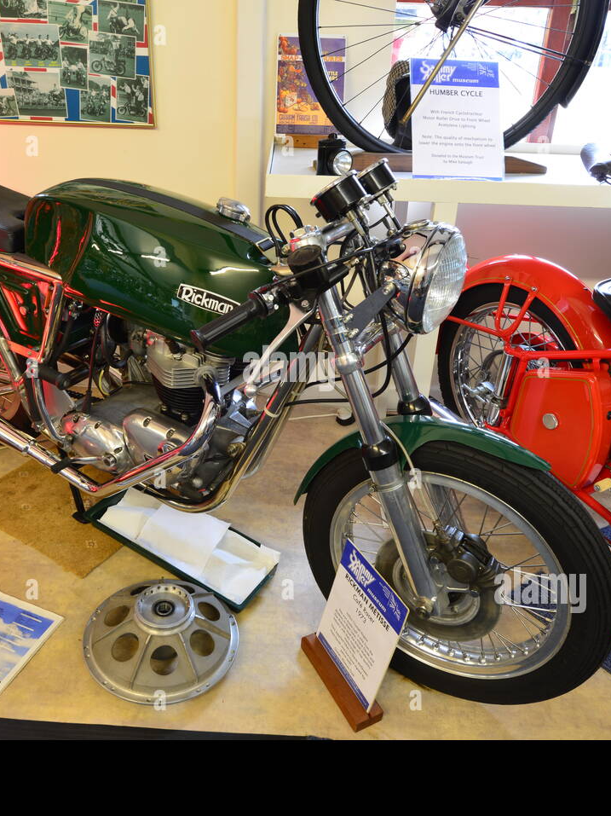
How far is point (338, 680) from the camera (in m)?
1.539
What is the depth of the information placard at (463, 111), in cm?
193.2
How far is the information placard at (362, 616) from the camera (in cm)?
143.3
